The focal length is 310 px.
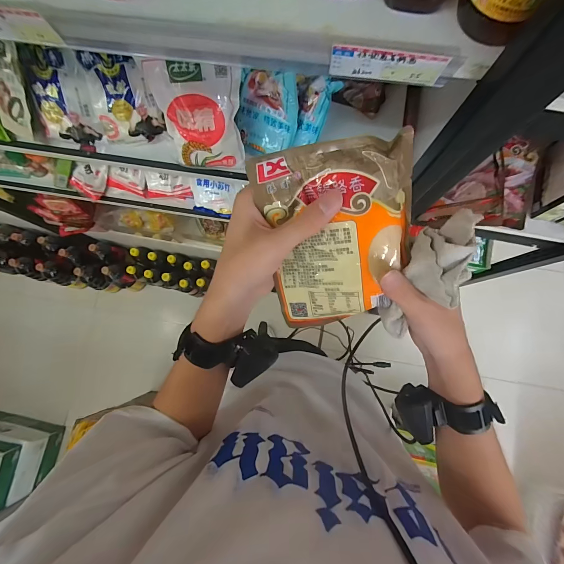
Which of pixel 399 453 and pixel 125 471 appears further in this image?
pixel 399 453

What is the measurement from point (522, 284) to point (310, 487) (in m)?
1.915

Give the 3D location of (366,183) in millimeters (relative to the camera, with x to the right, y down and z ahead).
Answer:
(65, -77, 238)

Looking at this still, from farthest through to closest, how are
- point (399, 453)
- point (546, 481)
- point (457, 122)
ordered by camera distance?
point (546, 481) > point (399, 453) > point (457, 122)

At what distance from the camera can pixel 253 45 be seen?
0.307 m

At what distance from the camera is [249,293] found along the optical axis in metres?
0.268

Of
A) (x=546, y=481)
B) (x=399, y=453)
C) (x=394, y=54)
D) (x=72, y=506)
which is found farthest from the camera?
(x=546, y=481)

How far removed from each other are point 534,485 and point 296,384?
1.535 meters

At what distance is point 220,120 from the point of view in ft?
1.636

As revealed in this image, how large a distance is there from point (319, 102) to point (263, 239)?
38.4 cm

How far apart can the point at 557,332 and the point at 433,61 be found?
6.256ft

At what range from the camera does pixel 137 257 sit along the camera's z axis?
1.397 m

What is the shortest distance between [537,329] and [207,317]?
6.517ft

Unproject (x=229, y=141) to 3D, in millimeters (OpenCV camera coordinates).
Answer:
(-90, -241, 524)

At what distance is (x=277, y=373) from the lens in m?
0.502

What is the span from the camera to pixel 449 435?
1.129ft

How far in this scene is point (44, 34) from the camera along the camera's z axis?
0.314 meters

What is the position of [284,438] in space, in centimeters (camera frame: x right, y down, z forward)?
(0.2, 17.1, 33.4)

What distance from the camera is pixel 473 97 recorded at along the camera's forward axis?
300 mm

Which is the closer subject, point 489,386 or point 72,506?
point 72,506

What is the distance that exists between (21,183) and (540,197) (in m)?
1.286

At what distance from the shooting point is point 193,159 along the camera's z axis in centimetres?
55.2

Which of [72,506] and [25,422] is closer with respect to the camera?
[72,506]
